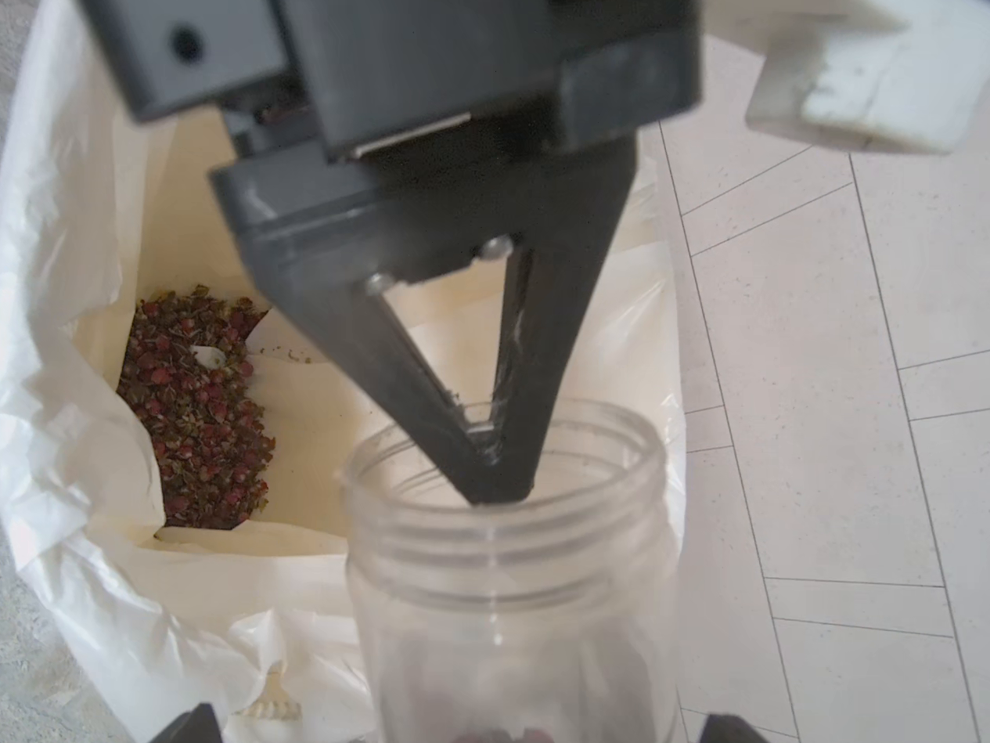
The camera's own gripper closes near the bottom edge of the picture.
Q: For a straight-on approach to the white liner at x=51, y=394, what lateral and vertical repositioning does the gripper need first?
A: To point right at the white liner at x=51, y=394, I need to shift 8.5 cm to the left and 4.6 cm up.
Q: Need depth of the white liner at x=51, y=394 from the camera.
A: The scene depth at the white liner at x=51, y=394 is 10.9 cm.
